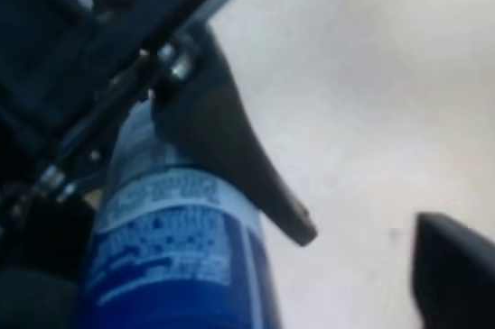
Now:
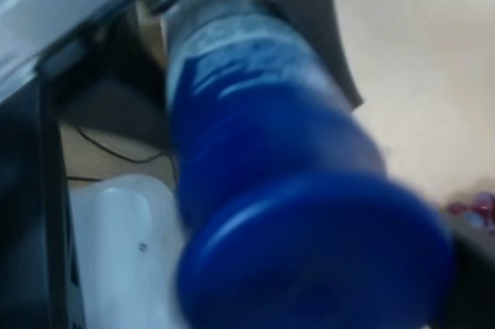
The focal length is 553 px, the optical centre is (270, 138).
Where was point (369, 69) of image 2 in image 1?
[363, 150]
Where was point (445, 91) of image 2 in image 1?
[445, 165]
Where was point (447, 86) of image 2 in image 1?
[446, 160]
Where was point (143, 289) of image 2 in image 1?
out of view
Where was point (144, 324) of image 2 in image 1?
out of view
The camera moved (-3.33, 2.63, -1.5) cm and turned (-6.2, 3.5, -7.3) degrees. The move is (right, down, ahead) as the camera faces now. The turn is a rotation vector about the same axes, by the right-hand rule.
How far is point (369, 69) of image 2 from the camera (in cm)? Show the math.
Match in image 1: (363, 150)
Lens distortion: small
With the camera's turn undone = (363, 150) rotated by (6.2, -3.5, 7.3) degrees = (330, 100)
Shift in x = 330 - 369 = -39 px
Pixels from centre = 330 - 270 = 60 px
Depth = (focal length * move right - pixels from centre * move ahead) / shift = (553 * (-3.33) - 60 * (-1.5)) / (-39) = (-1841.49 - (-90)) / (-39) = -1751.49 / (-39) = 44.9 cm
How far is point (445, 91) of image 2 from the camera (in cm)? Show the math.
Match in image 1: (445, 165)
Lens distortion: small
With the camera's turn undone = (445, 165) rotated by (6.2, -3.5, 7.3) degrees = (407, 125)
Shift in x = 407 - 445 = -38 px
Pixels from centre = 407 - 270 = 137 px
Depth = (focal length * move right - pixels from centre * move ahead) / shift = (553 * (-3.33) - 137 * (-1.5)) / (-38) = (-1841.49 - (-205.5)) / (-38) = -1635.99 / (-38) = 43.1 cm
